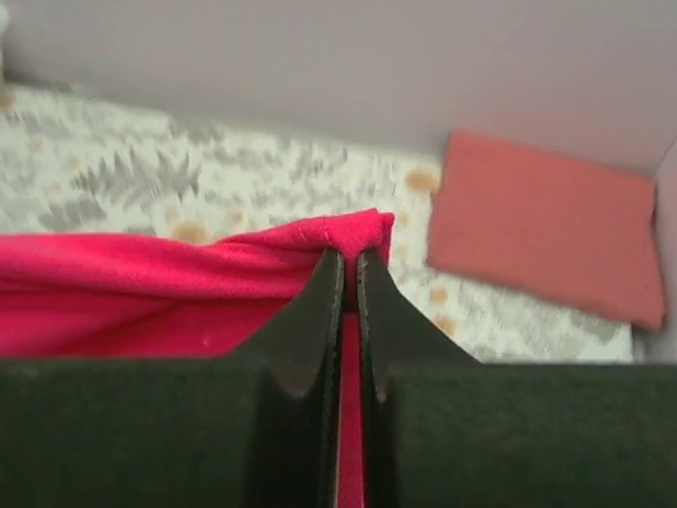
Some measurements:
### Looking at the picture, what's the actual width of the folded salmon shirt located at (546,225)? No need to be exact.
~27 cm

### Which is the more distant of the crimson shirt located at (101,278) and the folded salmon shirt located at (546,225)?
the folded salmon shirt

